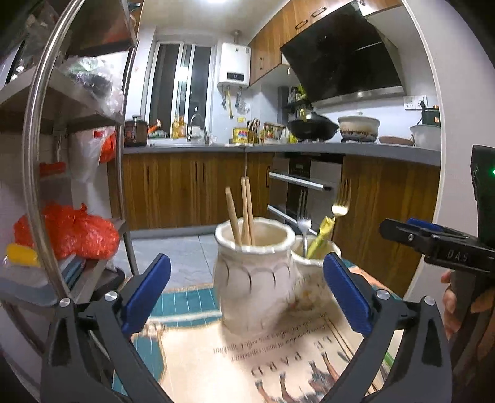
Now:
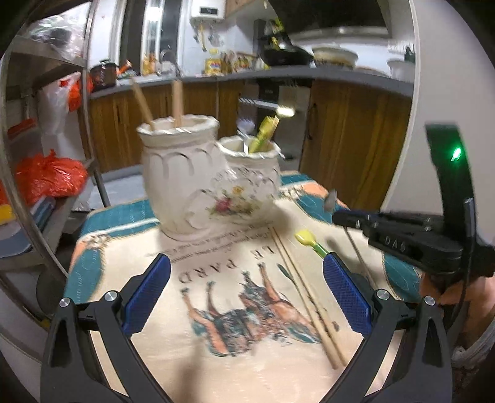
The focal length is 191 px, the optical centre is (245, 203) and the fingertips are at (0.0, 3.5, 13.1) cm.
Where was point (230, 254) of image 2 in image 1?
[296, 347]
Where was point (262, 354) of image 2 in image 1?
out of view
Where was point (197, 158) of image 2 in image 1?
[280, 272]
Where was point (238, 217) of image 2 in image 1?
[300, 312]
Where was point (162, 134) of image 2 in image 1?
[252, 252]
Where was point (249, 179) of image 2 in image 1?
[317, 283]
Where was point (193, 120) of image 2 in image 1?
[267, 227]
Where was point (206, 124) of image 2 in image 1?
[289, 239]
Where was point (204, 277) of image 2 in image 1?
[274, 370]
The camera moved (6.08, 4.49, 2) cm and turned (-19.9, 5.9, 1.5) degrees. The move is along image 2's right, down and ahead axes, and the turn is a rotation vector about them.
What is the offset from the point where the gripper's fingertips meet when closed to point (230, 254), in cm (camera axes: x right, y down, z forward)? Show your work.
In image 1: (296, 347)
Lens distortion: too large to triangulate
Depth ≈ 21.1 cm
Right of the camera ≈ -1.6 cm
Down from the camera ≈ 5.8 cm
From the fingertips = (right, down, depth) − fingertips = (-1.6, 5.8, 21.1) − (0.0, 3.5, 13.1) = (-1.6, 2.3, 8.0) cm
If I closed now, would that point be between the fingertips? no
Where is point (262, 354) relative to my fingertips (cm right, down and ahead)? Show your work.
In image 1: out of view, so can't triangulate
Depth ≈ 11.6 cm
Right of the camera ≈ 1.4 cm
Down from the camera ≈ 12.0 cm
From the fingertips = (right, down, depth) − fingertips = (1.4, 12.0, 11.6) − (0.0, 3.5, 13.1) = (1.4, 8.5, -1.5) cm
If I closed now, would that point be between the fingertips? no
